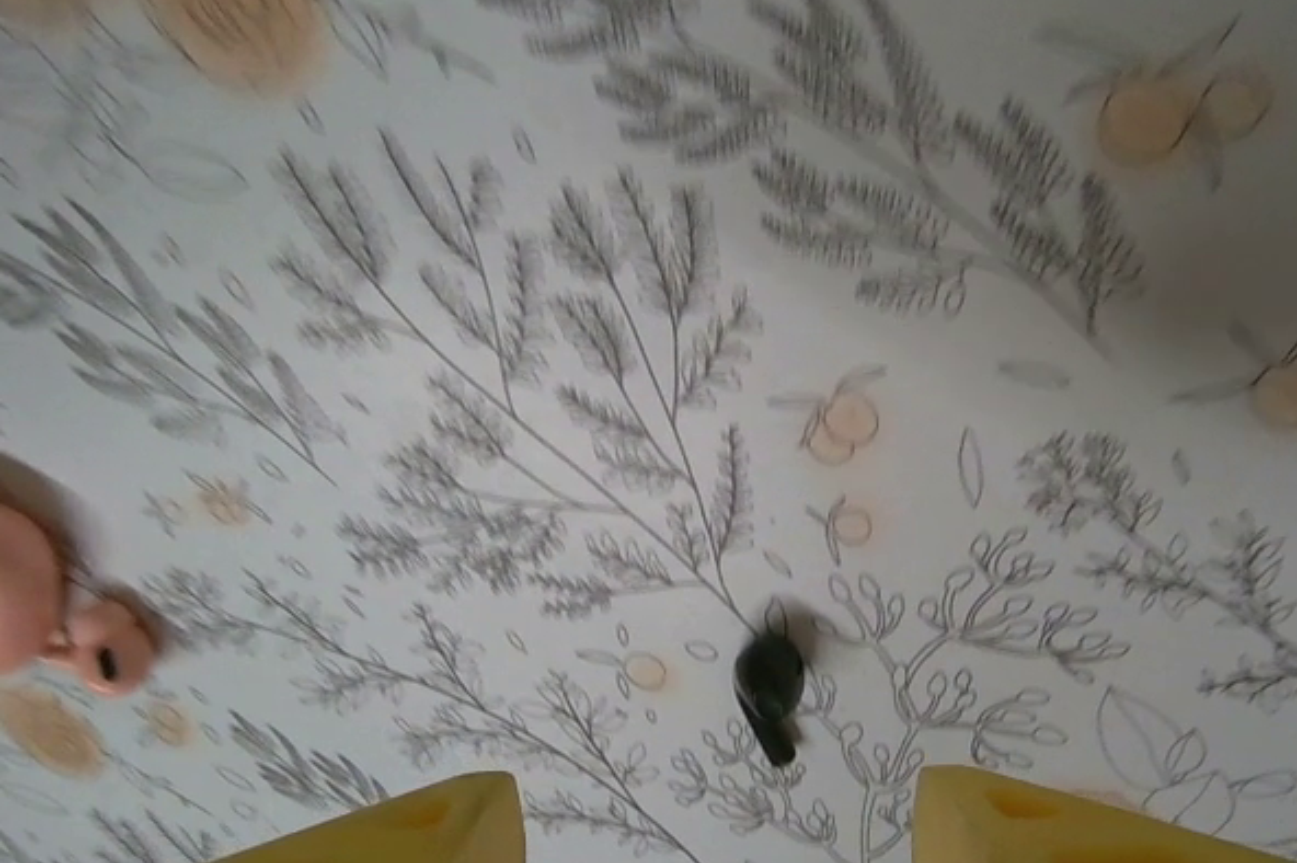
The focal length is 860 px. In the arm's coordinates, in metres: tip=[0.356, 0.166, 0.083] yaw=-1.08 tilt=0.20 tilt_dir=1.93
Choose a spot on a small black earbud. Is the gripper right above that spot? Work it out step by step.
Small black earbud: at (772, 662)
Where the gripper would land: (785, 526)
Gap right in the picture ≈ -0.002 m
Gap up in the picture ≈ -0.026 m
Picture right, in the arm's axes = (cos(yaw), sin(yaw)) = (cos(-1.08), sin(-1.08)) = (0.471, -0.882)
Picture up, in the arm's axes = (-sin(yaw), cos(yaw)) = (0.882, 0.471)
Move = gap right × picture right + gap up × picture up = -0.002 × (0.471, -0.882) + (-0.026) × (0.882, 0.471) = (-0.024, -0.010) m
Target = tip + move = (0.356, 0.166) + (-0.024, -0.010) = (0.332, 0.156) m
Distance to move = √((-0.024)² + (-0.010)²) = 0.026 m
Lined up (within 0.02 m)? 0.026 ≥ 0.02, so no
